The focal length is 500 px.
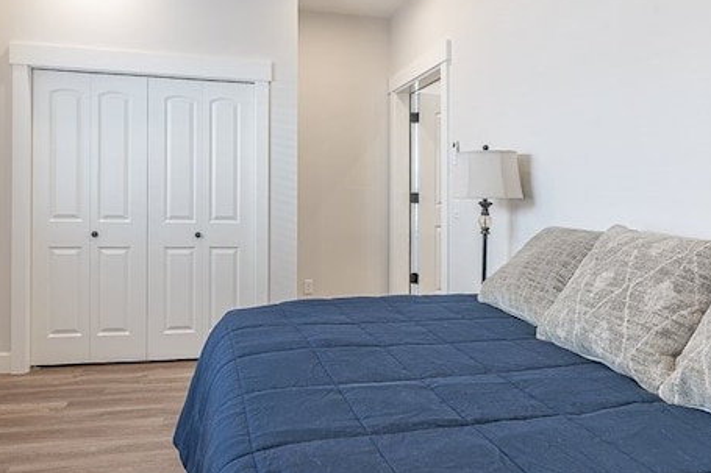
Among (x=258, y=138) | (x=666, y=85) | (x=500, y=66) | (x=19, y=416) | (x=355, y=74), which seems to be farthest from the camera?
(x=355, y=74)

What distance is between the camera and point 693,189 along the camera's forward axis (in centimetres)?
186

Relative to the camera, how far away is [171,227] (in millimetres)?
3330

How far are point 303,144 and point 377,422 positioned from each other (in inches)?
134

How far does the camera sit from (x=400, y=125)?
4.32 meters

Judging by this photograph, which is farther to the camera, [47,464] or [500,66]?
[500,66]

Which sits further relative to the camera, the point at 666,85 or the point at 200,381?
the point at 666,85

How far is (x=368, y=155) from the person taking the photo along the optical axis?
14.3 feet

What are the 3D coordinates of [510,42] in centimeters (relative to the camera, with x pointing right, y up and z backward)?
(84, 106, -280)

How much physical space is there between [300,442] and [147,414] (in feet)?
6.36

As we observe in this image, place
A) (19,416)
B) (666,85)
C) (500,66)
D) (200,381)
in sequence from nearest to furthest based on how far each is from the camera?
(200,381), (666,85), (19,416), (500,66)

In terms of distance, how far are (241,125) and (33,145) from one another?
135cm

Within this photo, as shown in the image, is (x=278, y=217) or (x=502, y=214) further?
(x=278, y=217)

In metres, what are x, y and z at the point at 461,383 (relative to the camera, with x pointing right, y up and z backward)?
(0.25, -0.36, -1.26)

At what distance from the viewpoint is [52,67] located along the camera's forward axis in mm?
3002

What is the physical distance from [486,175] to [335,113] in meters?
2.06

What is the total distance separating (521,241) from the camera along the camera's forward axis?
277 cm

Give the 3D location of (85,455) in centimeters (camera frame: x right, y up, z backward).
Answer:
(-115, -93, -206)

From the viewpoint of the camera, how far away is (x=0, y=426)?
229 centimetres

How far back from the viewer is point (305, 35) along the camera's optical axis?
4.18m

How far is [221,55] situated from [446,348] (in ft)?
8.77

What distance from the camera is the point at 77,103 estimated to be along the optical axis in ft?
10.2

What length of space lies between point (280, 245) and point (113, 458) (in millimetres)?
1790
